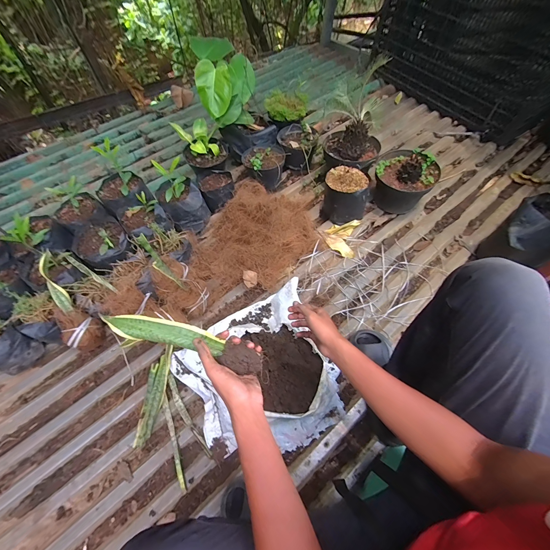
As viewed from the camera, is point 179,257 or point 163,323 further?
point 179,257

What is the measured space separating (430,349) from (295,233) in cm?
55.7

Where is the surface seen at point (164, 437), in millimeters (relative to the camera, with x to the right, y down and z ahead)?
(-285, 417, 677)

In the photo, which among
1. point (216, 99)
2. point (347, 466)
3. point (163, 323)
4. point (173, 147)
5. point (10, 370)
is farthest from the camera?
point (173, 147)

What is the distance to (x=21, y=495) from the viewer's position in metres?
0.625

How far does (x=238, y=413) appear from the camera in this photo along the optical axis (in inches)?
14.59

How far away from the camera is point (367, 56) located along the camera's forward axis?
60.84 inches

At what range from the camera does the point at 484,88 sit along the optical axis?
4.000 ft

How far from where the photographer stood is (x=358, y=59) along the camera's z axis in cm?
155.2

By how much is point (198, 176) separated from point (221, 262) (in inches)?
15.95

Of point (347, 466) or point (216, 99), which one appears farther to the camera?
point (216, 99)

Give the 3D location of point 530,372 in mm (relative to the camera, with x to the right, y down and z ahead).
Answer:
(334, 127, 343)

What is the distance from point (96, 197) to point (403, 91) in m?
1.667

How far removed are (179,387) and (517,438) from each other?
0.698 meters

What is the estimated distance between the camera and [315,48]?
1681mm

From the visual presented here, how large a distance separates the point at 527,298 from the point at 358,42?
2.064m

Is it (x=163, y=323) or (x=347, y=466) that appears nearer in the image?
(x=163, y=323)

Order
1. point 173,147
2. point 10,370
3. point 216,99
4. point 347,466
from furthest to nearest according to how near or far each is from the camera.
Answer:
1. point 173,147
2. point 216,99
3. point 10,370
4. point 347,466

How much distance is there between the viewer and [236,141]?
1.089 m

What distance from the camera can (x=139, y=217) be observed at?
0.903 metres

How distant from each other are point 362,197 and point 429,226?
302 millimetres

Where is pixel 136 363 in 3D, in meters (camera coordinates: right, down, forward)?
(-0.400, 0.256, 0.759)

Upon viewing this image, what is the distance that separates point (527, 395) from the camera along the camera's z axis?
346 millimetres
